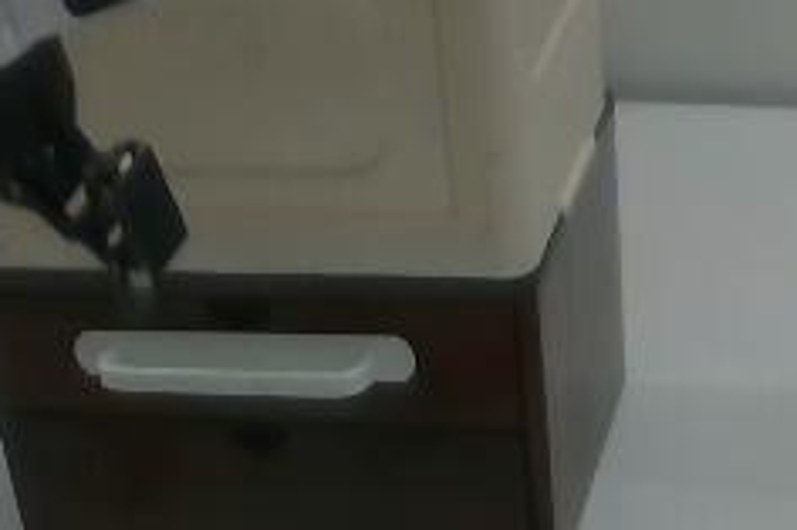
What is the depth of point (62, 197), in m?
0.908
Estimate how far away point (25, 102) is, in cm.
85.3
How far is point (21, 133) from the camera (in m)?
0.863
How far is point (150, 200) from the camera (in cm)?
89.7
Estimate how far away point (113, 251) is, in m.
0.921
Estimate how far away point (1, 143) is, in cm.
86.3
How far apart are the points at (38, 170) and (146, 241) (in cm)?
5.6
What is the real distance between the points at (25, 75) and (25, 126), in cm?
2.4
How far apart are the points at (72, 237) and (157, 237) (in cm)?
3.8
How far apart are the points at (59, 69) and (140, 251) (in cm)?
8.9
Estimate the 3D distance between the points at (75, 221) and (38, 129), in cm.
5.6
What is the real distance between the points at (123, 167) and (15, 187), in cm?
5.4
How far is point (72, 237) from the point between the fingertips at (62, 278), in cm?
7.2
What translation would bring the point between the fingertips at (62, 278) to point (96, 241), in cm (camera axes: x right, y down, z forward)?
2.3, -0.8, -6.8
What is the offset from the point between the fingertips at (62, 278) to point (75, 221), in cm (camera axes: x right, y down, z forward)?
1.5, -1.6, -7.6
